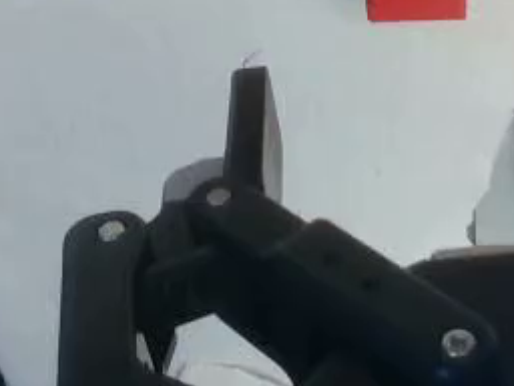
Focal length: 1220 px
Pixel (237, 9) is 0 inches above the table.
